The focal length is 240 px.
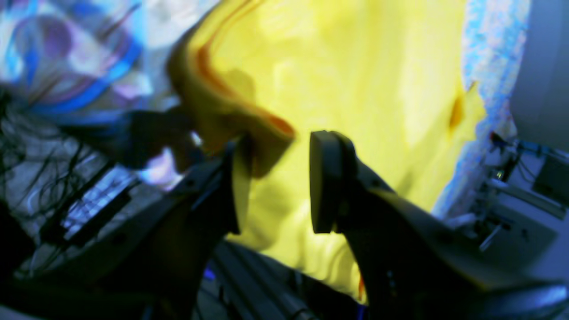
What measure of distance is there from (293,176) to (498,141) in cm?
104.8

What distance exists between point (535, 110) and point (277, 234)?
1.04 metres

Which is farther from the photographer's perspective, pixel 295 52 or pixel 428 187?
pixel 428 187

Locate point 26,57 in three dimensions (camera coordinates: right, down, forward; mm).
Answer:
(-99, -40, 89)

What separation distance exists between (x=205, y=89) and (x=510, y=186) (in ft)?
6.08

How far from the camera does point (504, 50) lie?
1.731ft

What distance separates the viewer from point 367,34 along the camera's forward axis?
20.4cm

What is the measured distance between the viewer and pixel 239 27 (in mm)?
137

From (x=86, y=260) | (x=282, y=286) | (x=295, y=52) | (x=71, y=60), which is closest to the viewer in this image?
(x=86, y=260)

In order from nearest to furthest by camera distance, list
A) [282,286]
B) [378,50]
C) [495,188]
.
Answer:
[378,50], [282,286], [495,188]

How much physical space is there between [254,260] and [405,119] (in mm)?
279

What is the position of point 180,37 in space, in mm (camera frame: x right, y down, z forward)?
(-53, -61, 118)

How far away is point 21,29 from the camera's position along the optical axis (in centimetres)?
8.5

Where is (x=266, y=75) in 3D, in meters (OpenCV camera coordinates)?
(-0.015, -0.058, 0.161)

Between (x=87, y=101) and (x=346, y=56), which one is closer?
(x=87, y=101)

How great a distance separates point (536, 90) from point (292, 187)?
3.176 ft

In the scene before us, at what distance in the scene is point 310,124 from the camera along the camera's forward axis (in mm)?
198

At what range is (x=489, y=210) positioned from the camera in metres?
1.49

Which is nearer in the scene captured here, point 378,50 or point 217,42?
point 217,42

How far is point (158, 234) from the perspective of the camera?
0.206 feet

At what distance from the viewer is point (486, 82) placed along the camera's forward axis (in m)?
0.52

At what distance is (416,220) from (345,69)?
0.17 metres

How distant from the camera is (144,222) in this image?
6.4 cm
